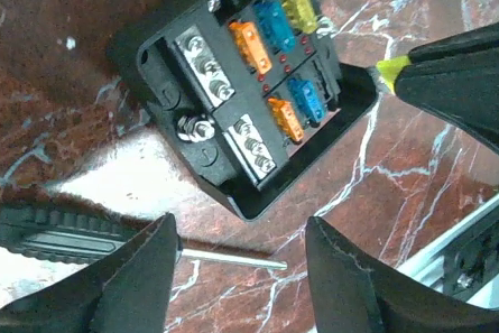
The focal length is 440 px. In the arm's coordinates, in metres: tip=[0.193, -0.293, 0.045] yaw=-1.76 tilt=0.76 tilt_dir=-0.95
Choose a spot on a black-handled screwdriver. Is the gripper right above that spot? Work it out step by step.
Black-handled screwdriver: pixel (73, 233)
Where the gripper would land: (166, 177)
Error right in the image ≈ -0.042 m
Error up in the image ≈ -0.007 m
Image right, in the arm's axes = (cos(yaw), sin(yaw)) = (cos(-1.76), sin(-1.76)) = (-0.188, -0.982)
Image up, in the arm's axes = (-sin(yaw), cos(yaw)) = (0.982, -0.188)
Move = error right * image right + error up * image up = -0.042 * (-0.188, -0.982) + (-0.007) * (0.982, -0.188) = (0.001, 0.043) m
New position = tip + move = (0.193, -0.293) + (0.001, 0.043) = (0.194, -0.250) m
Length of the move = sqrt(0.001^2 + 0.043^2) = 0.043 m
Lined up (within 0.02 m)? 0.043 >= 0.02, so no
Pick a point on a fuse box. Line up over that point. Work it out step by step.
Fuse box: pixel (252, 82)
Where the gripper would land: (166, 177)
Error right in the image ≈ 0.027 m
Error up in the image ≈ 0.042 m
Image right, in the arm's axes = (cos(yaw), sin(yaw)) = (cos(-1.76), sin(-1.76)) = (-0.188, -0.982)
Image up, in the arm's axes = (-sin(yaw), cos(yaw)) = (0.982, -0.188)
Move = error right * image right + error up * image up = 0.027 * (-0.188, -0.982) + 0.042 * (0.982, -0.188) = (0.036, -0.034) m
New position = tip + move = (0.193, -0.293) + (0.036, -0.034) = (0.229, -0.327) m
Length of the move = sqrt(0.036^2 + (-0.034)^2) = 0.050 m
Lined up before the move (within 0.02 m)? 0.050 >= 0.02, so no
